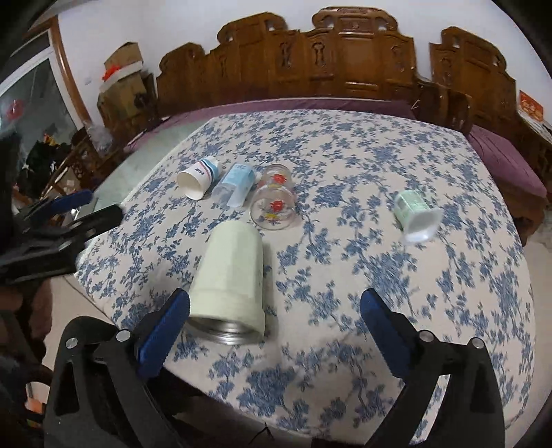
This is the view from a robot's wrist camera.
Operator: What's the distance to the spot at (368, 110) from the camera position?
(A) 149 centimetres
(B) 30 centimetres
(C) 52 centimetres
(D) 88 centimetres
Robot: D
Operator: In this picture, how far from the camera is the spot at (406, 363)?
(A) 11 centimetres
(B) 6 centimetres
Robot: B
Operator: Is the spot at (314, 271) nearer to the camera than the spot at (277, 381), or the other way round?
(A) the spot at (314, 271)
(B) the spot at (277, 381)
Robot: B
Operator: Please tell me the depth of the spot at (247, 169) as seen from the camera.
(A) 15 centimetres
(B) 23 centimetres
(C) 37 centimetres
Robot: C
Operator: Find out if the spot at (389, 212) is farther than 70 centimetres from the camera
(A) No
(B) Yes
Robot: A
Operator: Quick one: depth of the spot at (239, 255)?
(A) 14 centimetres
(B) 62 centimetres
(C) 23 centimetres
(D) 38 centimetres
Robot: C
